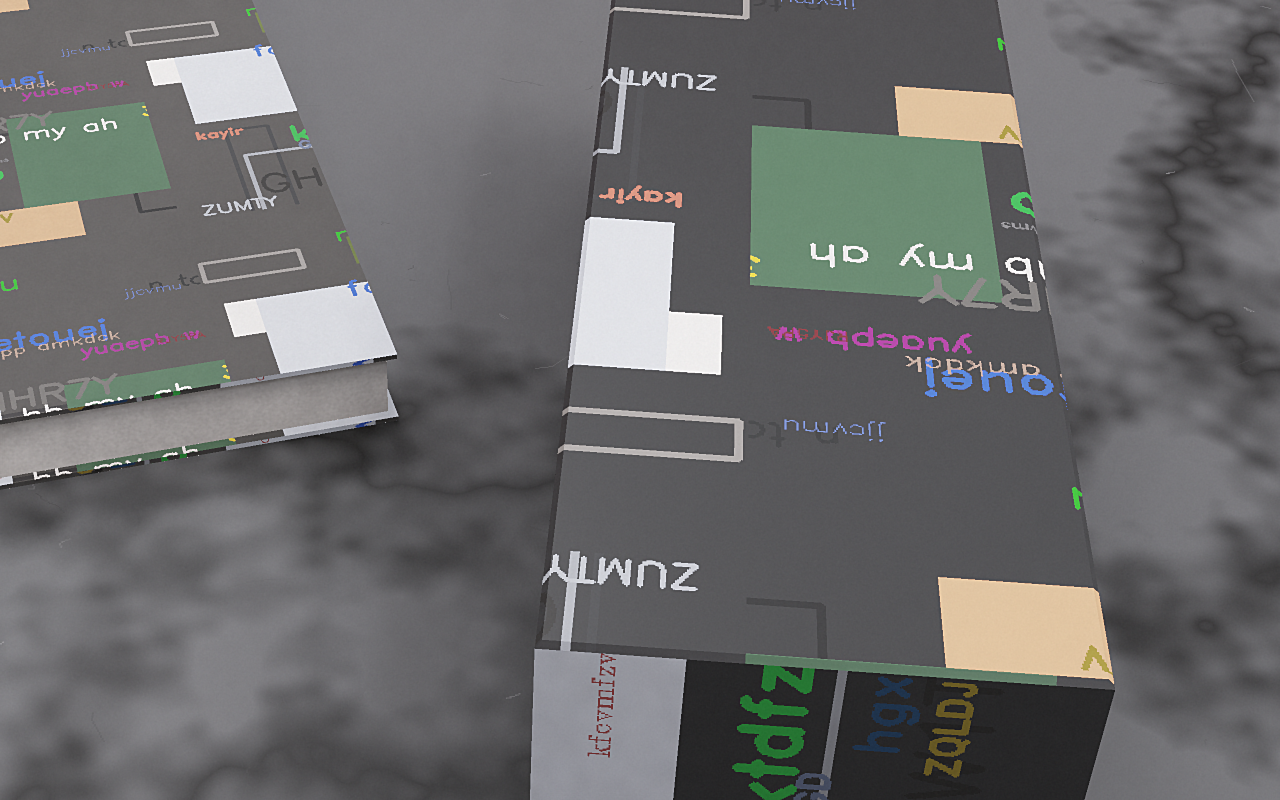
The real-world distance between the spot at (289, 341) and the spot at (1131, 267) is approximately 179 mm.
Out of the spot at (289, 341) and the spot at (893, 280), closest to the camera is the spot at (893, 280).
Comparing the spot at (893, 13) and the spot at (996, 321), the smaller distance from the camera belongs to the spot at (996, 321).
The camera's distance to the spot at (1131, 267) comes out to 450 mm.
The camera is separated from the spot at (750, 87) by 358 mm.
